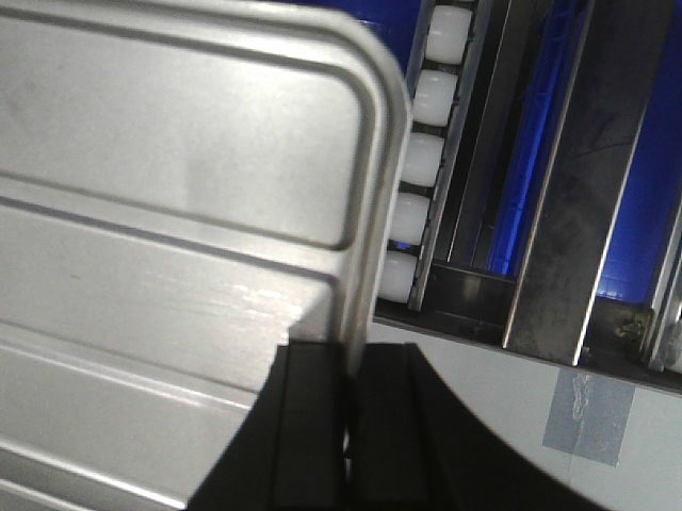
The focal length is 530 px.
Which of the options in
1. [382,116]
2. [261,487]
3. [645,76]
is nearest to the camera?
[261,487]

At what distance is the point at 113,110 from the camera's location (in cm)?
12.5

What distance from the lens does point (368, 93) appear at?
11.0 cm

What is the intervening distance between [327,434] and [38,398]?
10.5 centimetres

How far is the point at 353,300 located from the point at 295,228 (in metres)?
0.02

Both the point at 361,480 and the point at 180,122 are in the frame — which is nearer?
the point at 361,480

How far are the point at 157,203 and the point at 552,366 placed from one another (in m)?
0.22

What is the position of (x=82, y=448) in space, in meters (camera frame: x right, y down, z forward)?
(-0.071, 0.059, 0.146)

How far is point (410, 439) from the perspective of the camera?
81 millimetres

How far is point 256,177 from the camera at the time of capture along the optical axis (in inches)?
4.70

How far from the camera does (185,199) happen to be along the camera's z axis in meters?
0.13

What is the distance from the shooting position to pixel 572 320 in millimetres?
271

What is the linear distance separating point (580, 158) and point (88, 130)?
22.7cm

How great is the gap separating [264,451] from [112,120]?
8.8cm

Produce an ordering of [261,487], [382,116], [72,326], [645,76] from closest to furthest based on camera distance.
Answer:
[261,487]
[382,116]
[72,326]
[645,76]

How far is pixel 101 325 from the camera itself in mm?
137

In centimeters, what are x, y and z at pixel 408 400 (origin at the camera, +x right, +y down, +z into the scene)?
(1.2, 2.8, 9.0)

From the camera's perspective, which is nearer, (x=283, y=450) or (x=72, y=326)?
(x=283, y=450)

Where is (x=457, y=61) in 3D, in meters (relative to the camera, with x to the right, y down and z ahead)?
(0.066, -0.099, 0.296)

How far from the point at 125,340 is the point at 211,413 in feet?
0.10

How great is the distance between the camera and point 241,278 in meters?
0.13

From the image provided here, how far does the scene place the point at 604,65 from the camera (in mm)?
262

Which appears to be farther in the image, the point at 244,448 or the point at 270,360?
the point at 270,360
